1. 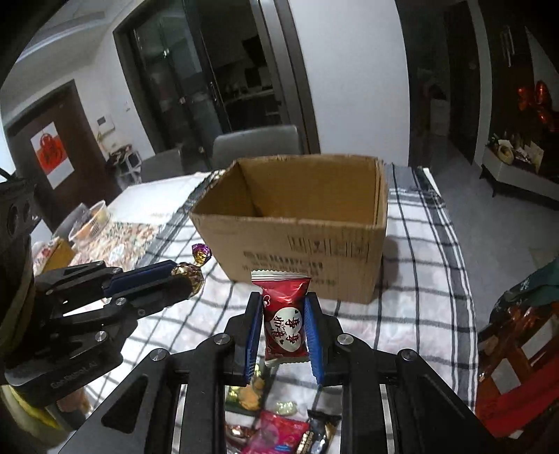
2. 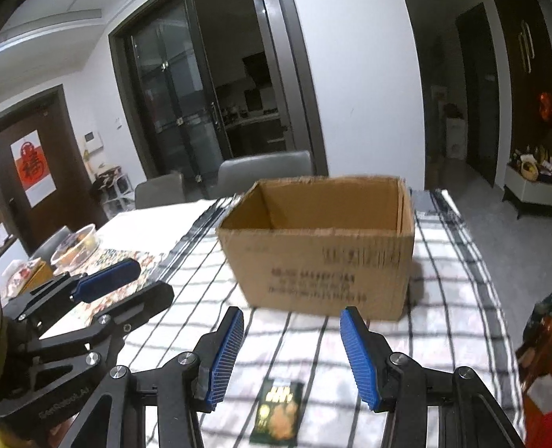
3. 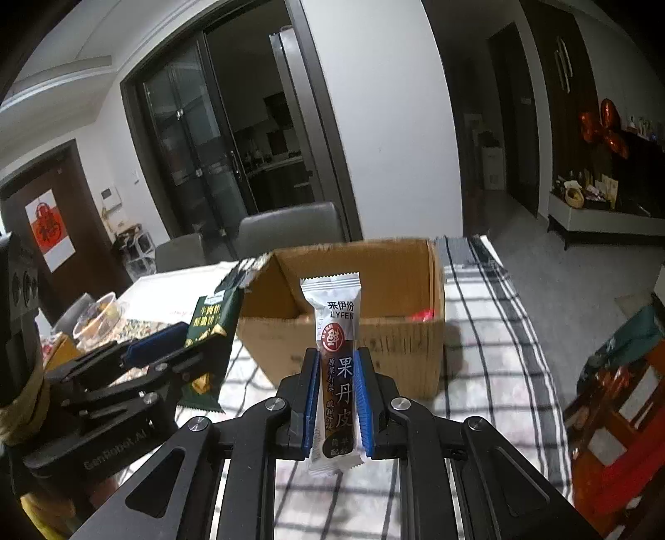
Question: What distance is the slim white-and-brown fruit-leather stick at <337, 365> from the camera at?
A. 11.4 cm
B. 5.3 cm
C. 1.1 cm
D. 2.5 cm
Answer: A

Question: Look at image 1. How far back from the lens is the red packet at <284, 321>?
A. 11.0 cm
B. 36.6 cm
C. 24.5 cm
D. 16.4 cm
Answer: A

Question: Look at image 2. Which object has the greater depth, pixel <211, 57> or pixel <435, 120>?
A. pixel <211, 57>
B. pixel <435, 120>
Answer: A

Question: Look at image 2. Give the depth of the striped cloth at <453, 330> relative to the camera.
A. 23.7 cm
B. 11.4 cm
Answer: A

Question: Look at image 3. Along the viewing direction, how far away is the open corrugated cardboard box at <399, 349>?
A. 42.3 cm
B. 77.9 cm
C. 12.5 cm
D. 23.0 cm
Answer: D

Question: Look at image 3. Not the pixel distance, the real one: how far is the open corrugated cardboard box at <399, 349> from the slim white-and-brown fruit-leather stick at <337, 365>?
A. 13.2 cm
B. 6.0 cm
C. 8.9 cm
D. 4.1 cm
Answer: A

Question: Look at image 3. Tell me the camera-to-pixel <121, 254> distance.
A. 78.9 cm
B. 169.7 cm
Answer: B

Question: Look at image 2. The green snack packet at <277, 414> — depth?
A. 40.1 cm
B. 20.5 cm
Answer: B

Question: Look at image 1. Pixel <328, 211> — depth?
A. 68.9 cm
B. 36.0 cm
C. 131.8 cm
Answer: B

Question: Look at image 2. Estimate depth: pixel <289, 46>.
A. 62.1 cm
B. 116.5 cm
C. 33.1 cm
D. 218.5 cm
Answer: B

